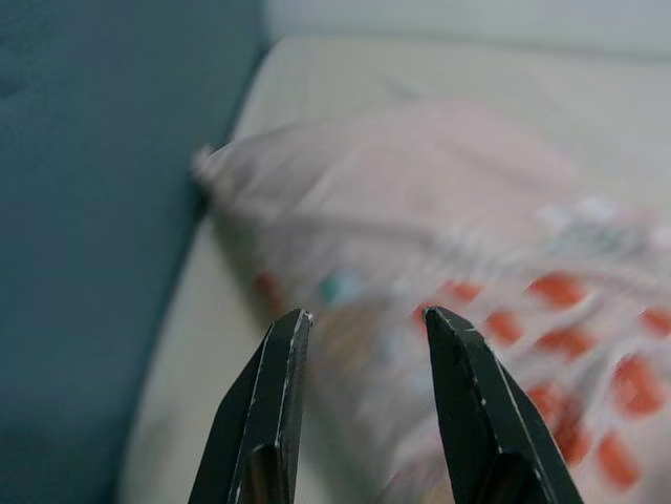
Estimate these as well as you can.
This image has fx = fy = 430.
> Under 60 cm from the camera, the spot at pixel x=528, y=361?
Yes
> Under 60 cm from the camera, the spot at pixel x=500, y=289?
Yes
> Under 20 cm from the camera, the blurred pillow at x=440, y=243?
No
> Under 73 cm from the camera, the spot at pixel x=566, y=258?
Yes
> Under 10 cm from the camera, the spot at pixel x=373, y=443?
No
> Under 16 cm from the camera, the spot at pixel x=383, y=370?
No
